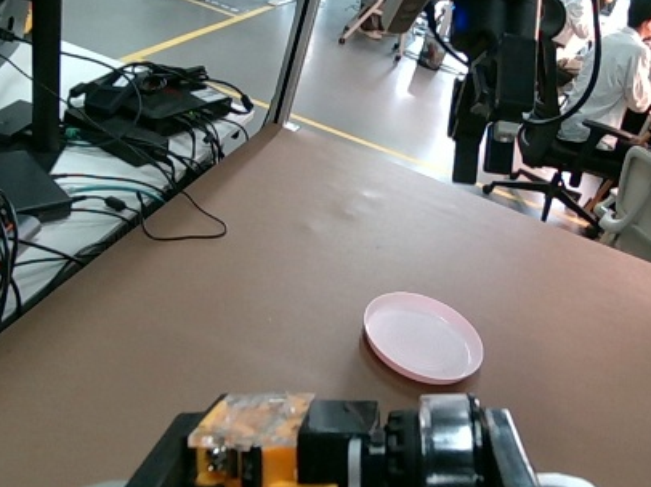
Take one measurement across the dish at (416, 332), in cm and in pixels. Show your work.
Actual span ≈ 19.3 cm
Edges: (366, 310), (479, 367)
Span in the image = √((479 - 366)² + (367 - 310)²) = 127 px
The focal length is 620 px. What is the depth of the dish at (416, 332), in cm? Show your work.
Depth = focal length × actual span / span in the image = 620 × 19.3 / 127 = 94.2 cm
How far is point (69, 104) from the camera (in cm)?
122.8
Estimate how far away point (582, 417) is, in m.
0.937
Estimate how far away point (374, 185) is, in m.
1.452
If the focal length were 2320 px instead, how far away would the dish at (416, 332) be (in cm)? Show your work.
Depth = focal length × actual span / span in the image = 2320 × 19.3 / 127 = 352.6 cm
